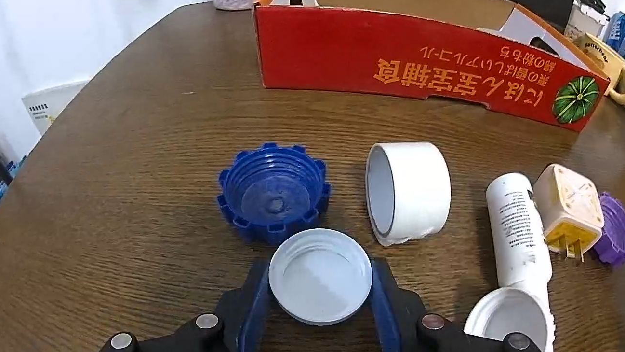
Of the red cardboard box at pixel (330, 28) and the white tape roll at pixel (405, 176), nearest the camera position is the white tape roll.
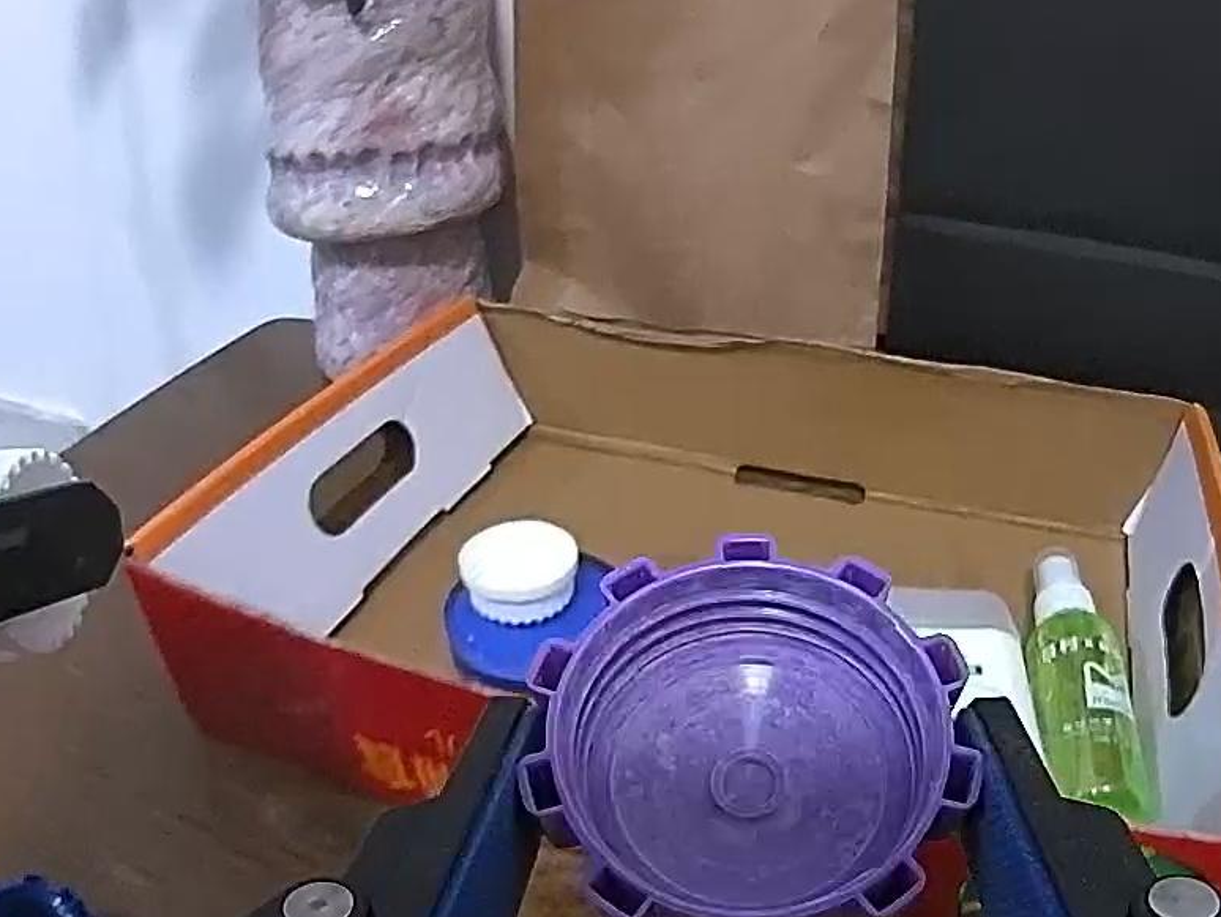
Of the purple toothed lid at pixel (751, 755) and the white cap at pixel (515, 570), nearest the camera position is the purple toothed lid.
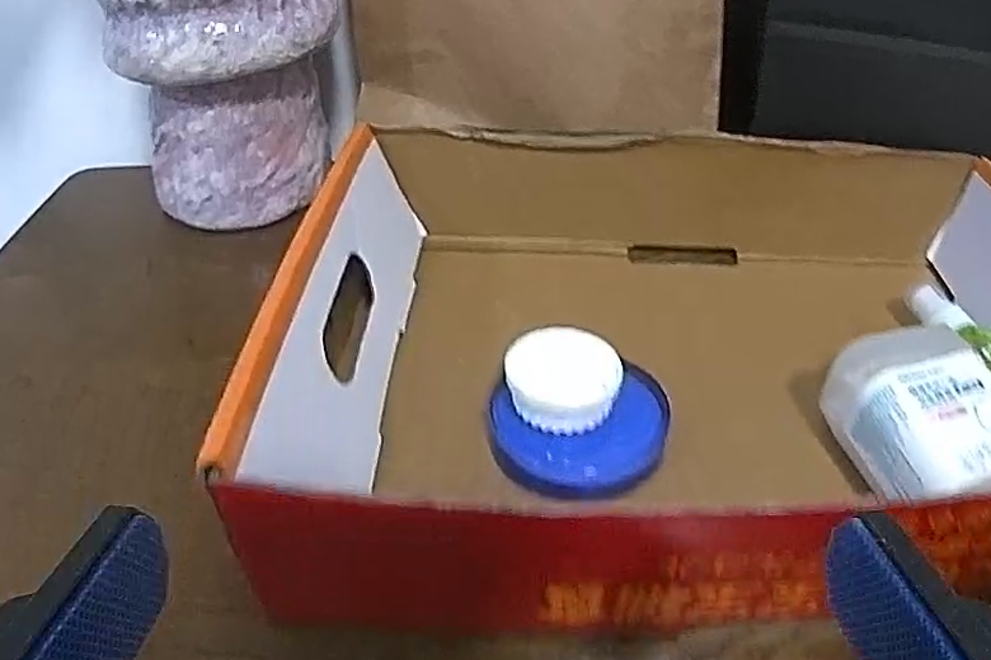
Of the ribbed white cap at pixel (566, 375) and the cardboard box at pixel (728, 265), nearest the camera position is the ribbed white cap.
